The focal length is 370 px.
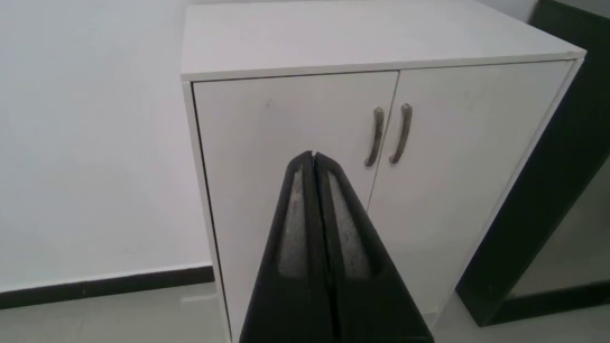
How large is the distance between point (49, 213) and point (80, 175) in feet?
0.50

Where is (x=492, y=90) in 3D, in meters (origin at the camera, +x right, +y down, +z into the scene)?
(0.280, -0.121, 0.569)

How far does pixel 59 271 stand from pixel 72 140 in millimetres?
464

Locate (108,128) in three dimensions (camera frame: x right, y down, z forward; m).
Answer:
(-0.433, -0.095, 0.783)

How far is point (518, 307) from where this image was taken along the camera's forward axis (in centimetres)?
113.4

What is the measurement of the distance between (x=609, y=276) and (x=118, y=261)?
57.53 inches

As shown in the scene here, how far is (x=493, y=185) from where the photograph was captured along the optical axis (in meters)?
0.71

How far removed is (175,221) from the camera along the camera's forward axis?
986 millimetres

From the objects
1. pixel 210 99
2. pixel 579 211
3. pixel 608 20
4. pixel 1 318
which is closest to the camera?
pixel 210 99

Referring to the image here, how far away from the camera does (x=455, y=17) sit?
677 millimetres

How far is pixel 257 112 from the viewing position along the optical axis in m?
0.49

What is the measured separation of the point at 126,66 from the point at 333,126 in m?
0.46

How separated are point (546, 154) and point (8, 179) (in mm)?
1228

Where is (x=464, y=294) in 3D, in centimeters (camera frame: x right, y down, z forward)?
(51.2, 39.6, 120.0)

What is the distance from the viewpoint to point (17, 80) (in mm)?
687

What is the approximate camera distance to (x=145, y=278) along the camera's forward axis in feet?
3.54

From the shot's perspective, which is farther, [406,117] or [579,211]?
[579,211]

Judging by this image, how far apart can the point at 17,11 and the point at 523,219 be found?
1.16 meters

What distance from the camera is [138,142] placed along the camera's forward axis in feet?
2.69

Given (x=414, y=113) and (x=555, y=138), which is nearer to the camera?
(x=414, y=113)

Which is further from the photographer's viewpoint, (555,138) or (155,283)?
(155,283)

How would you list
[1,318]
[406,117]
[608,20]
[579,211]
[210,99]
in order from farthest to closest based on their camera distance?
[1,318] → [579,211] → [608,20] → [406,117] → [210,99]

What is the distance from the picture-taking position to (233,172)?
53.8 cm
